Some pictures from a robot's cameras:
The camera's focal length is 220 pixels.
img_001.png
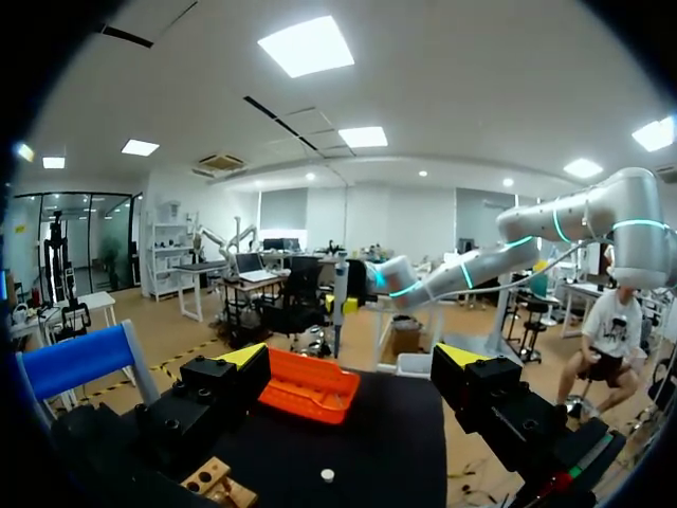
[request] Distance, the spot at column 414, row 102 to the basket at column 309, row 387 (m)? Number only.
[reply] 2.51
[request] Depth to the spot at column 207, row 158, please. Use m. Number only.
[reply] 3.08
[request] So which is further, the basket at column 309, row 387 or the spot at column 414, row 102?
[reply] spot at column 414, row 102
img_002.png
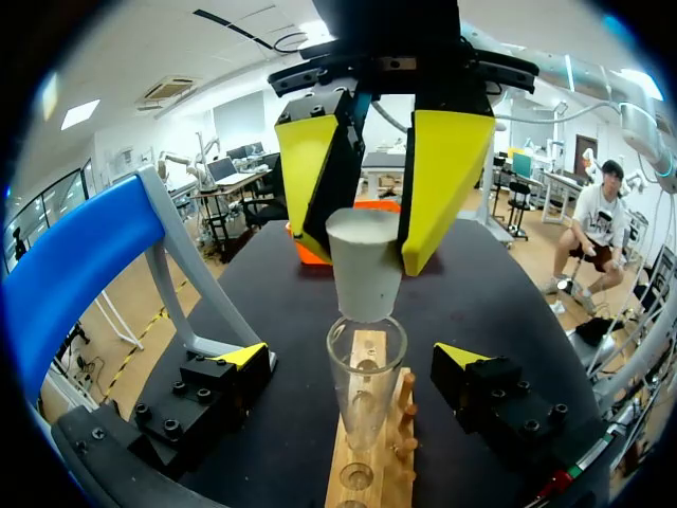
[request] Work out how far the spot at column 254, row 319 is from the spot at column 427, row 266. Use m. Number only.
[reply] 0.34
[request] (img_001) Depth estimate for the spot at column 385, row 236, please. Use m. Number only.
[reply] 5.16
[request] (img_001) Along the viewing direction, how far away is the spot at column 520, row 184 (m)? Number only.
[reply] 3.42
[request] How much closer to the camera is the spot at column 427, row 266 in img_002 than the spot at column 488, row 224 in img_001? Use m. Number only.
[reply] 4.16
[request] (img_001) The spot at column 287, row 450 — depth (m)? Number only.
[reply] 0.32
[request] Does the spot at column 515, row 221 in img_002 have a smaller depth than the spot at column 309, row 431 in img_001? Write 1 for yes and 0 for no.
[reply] 0
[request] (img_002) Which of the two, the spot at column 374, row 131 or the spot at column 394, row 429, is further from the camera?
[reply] spot at column 374, row 131
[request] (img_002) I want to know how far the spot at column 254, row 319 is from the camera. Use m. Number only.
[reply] 0.34
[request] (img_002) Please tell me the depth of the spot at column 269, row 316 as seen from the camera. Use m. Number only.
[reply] 0.34
